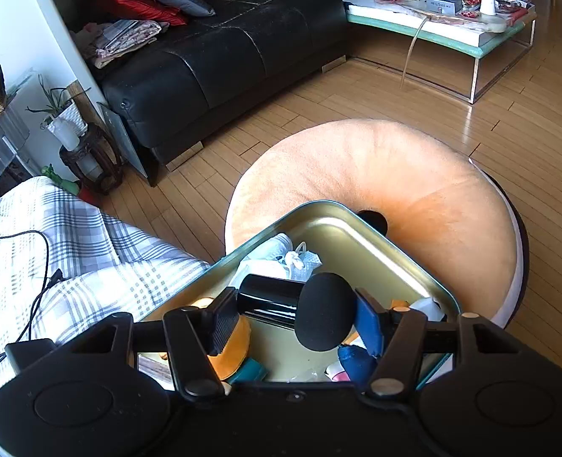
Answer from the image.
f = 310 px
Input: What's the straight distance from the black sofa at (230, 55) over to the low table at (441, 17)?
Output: around 74.6cm
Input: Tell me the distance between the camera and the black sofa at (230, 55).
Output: around 92.8cm
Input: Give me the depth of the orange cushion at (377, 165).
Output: around 37.2cm
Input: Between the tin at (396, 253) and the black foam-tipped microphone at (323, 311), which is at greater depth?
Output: the tin
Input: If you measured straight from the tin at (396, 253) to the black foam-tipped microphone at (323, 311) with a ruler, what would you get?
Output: around 17.0cm
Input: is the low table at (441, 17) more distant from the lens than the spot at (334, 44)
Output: no
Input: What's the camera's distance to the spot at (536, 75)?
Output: around 100.3cm
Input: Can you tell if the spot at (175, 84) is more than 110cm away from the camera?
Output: no
